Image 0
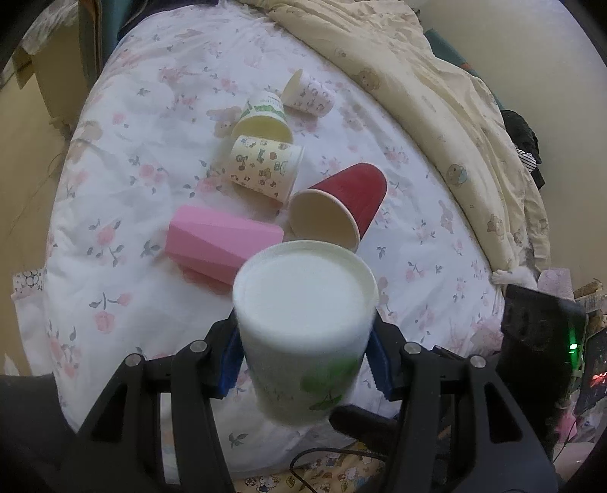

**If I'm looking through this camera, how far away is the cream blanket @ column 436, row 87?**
Around 522 mm.

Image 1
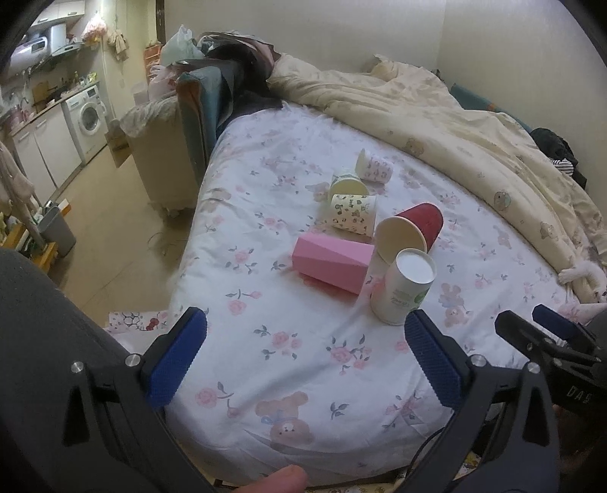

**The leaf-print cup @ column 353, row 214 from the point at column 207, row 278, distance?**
Around 226 mm.

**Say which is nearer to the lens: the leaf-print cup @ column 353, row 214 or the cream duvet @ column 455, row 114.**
The leaf-print cup.

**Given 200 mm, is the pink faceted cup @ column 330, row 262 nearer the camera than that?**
No.

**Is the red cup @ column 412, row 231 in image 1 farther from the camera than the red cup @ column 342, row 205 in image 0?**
Yes.

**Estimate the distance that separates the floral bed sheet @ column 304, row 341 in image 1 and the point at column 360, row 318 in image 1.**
Around 80 mm.

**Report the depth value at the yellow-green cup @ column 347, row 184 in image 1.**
Around 371 mm.

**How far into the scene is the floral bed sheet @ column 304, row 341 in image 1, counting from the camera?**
Around 246 mm.

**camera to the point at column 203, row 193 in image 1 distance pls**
Around 421 mm.

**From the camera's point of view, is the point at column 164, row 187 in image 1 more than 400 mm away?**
Yes.

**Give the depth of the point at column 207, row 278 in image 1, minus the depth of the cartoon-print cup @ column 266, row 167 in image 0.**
65 mm.

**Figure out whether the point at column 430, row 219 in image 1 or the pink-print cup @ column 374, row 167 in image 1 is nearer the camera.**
The point at column 430, row 219 in image 1.

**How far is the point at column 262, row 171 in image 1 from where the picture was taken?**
Around 477 mm.

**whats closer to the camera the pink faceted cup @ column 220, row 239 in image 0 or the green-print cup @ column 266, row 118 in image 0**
The pink faceted cup.

